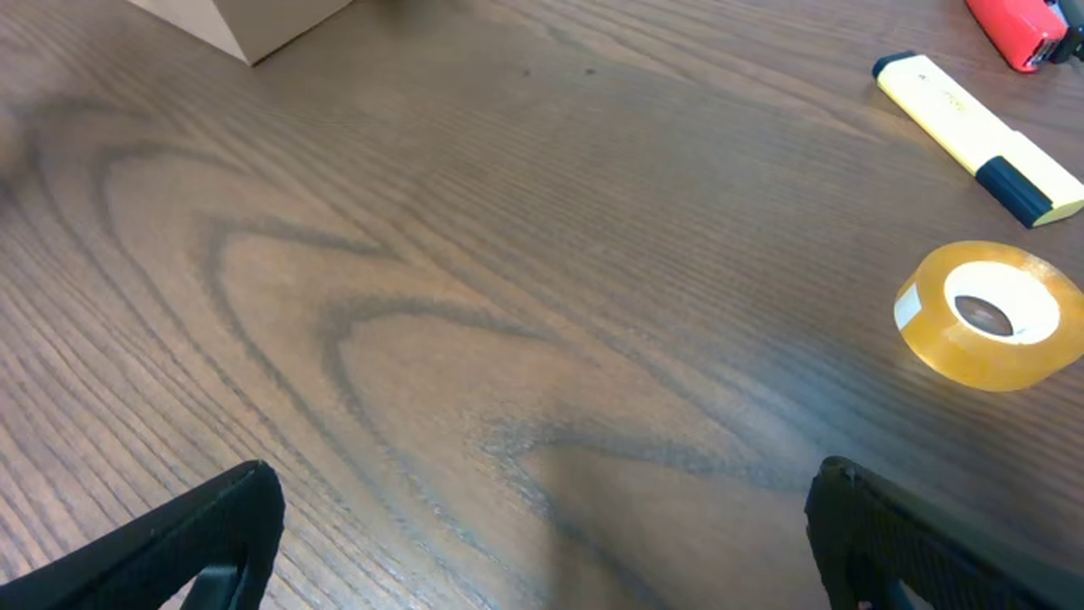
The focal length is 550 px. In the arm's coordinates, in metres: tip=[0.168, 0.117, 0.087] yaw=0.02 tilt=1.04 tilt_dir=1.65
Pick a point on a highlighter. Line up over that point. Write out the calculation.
Highlighter: pixel (1028, 183)
Spot straight below the gripper: (568, 586)
Offset right in the picture ≈ 0.200 m
Offset up in the picture ≈ 0.149 m
Picture right, in the arm's axes = (cos(yaw), sin(yaw)) = (cos(0.02), sin(0.02)) = (1.000, 0.020)
Picture up, in the arm's axes = (-sin(yaw), cos(yaw)) = (-0.020, 1.000)
Move = offset right × picture right + offset up × picture up = 0.200 × (1.000, 0.020) + 0.149 × (-0.020, 1.000) = (0.197, 0.153) m
Goal = tip + move = (0.168, 0.117) + (0.197, 0.153) = (0.365, 0.270) m
Length of the move = √(0.197² + 0.153²) = 0.249 m
Lined up to begin with (within 0.02 m)? 0.249 ≥ 0.02, so no
